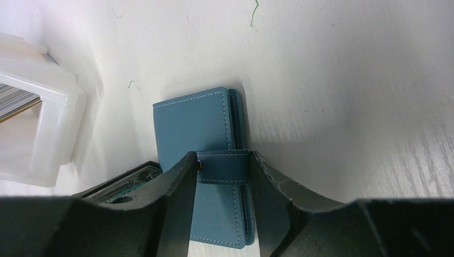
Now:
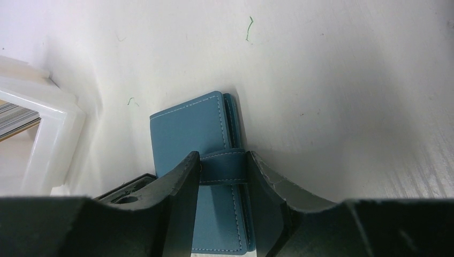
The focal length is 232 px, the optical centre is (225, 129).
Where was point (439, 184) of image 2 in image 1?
[439, 191]
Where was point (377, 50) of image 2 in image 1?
[391, 47]
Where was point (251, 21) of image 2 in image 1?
[256, 5]
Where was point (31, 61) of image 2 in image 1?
[27, 34]
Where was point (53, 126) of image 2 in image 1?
[55, 108]
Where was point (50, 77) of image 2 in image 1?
[47, 54]
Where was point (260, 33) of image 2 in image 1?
[266, 19]
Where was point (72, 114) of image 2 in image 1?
[72, 96]
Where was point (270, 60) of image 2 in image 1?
[276, 50]
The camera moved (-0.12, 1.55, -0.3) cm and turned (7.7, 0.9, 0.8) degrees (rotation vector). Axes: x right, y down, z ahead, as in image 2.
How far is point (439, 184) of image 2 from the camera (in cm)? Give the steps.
Match in image 1: (439, 191)
Lens distortion: small
Without the rotation = (439, 191) rotated by (-7.7, -0.9, -0.8) degrees = (443, 222)
Parallax in y = 222 − 184 = 38 px
Pixels from centre = 222 − 129 = 93 px
Depth = (focal length × move down − pixels from centre × move ahead) / parallax = (232 × 1.55 − 93 × (-0.3)) / 38 = (359.6 − (-27.9)) / 38 = 387.5 / 38 = 10.2 cm
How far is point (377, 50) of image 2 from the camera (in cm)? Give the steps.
Match in image 1: (391, 47)
Lens distortion: small
Without the rotation = (391, 47) rotated by (-7.7, -0.9, -0.8) degrees = (379, 79)
Parallax in y = 79 − 50 = 29 px
Pixels from centre = 79 − 129 = -50 px
Depth = (focal length × move down − pixels from centre × move ahead) / parallax = (232 × 1.55 − (-50) × (-0.3)) / 29 = (359.6 − 15) / 29 = 344.6 / 29 = 11.9 cm
